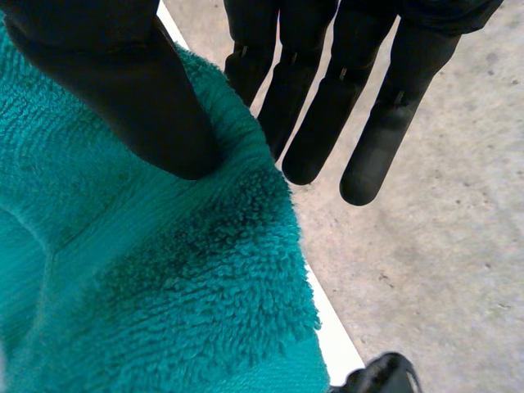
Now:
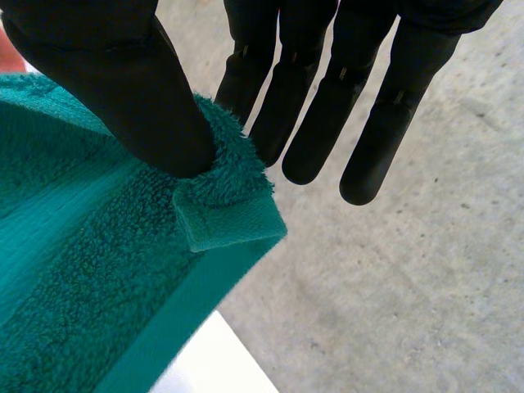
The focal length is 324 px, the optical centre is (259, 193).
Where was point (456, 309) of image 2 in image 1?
out of view
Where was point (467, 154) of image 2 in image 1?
out of view
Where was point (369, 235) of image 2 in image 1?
[479, 173]
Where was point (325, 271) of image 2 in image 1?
[414, 204]
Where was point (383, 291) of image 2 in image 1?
[480, 237]
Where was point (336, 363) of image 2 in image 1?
[403, 300]
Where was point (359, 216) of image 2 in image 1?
[473, 150]
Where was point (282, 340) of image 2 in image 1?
[349, 265]
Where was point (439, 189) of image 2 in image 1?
out of view
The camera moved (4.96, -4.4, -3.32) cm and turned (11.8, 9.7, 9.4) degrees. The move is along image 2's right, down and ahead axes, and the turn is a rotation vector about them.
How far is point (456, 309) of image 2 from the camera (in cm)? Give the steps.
Match in image 1: out of view, so can't triangulate
Depth by eye: about 48.5 cm
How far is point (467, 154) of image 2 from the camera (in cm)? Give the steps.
Match in image 1: out of view, so can't triangulate
Depth by eye: about 48.2 cm
